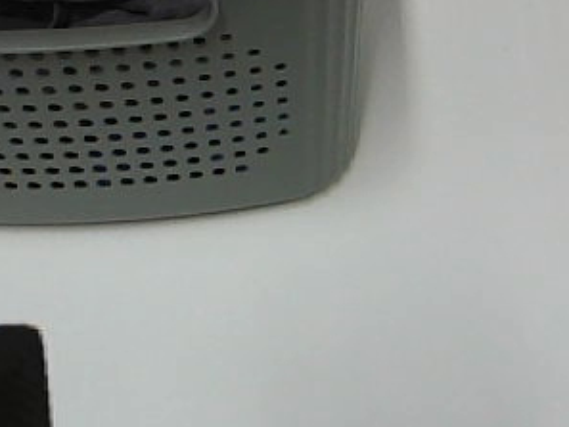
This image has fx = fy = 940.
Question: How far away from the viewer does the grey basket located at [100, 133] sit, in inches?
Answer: 15.7 in

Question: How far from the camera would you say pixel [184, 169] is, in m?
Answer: 0.423 m

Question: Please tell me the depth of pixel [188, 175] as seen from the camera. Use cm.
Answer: 42.7 cm

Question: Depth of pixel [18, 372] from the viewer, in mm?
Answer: 110 mm

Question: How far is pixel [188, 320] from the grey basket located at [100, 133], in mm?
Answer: 92 mm

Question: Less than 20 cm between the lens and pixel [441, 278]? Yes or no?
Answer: No

